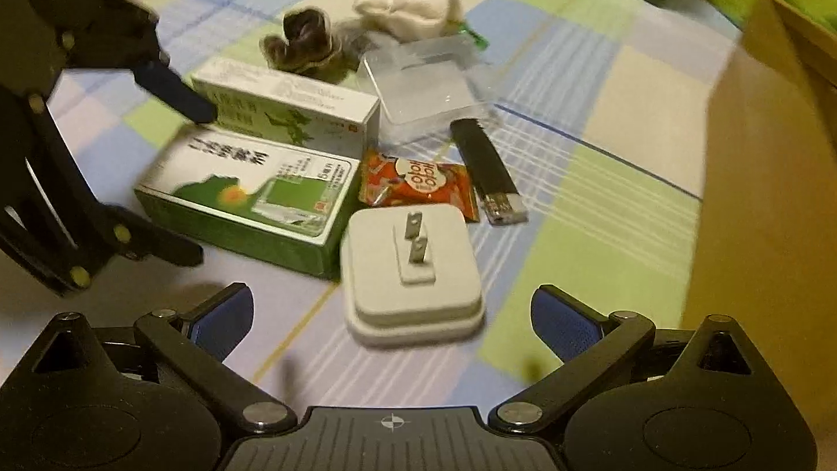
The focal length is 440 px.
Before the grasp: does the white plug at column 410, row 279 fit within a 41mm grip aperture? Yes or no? no
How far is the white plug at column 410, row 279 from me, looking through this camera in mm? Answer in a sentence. From where the picture was taken, the white plug at column 410, row 279 is about 181mm away.
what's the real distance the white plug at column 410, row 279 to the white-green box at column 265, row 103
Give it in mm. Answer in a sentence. From the white plug at column 410, row 279 to the white-green box at column 265, row 103 it is 141mm.
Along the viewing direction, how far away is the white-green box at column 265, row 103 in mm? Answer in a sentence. The camera depth at the white-green box at column 265, row 103 is 252mm.
